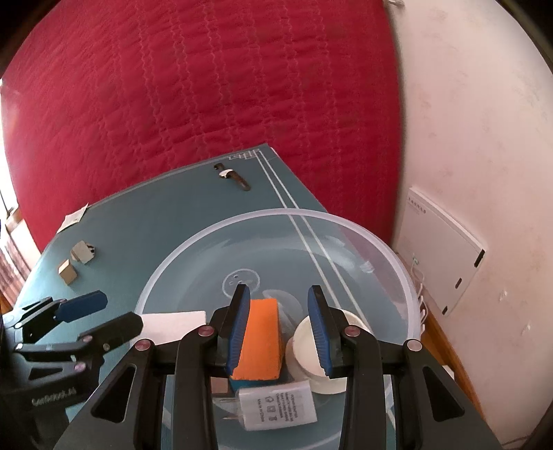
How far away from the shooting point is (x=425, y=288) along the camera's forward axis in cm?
70.0

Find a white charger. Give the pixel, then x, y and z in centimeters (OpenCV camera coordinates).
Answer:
[277,404], at (0.1, 9.7, 9.4)

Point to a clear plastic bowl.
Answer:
(277, 212)

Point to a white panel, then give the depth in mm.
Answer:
(445, 250), 563 mm

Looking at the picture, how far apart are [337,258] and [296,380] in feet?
0.407

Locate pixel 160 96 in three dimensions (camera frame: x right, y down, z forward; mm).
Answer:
(-323, -384, 439)

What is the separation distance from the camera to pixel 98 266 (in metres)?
0.262

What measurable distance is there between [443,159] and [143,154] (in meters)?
0.931

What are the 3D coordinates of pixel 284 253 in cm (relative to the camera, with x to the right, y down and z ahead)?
(0.9, 2.0, 22.7)

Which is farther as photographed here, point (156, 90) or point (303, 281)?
point (156, 90)

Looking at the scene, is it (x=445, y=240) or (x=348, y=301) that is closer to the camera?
(x=348, y=301)

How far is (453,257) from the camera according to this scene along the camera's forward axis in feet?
1.718

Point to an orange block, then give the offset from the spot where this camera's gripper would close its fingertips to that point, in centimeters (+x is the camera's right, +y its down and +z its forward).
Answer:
[262,342], offset (-1.0, 3.2, -0.6)

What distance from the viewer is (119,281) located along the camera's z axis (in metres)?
0.228

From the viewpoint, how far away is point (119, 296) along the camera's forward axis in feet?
0.678

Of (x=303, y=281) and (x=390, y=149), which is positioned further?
(x=390, y=149)

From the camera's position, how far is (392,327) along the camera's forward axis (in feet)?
0.435

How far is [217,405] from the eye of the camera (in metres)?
0.113

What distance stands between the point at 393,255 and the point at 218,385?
166 mm

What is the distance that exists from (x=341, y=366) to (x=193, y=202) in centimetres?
36.3

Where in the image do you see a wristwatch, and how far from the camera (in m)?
(229,174), 0.402 m

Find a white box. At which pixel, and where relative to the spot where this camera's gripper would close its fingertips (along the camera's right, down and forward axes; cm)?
(172,323), offset (-8.0, 3.2, 1.1)

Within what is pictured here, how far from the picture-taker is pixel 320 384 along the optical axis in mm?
115
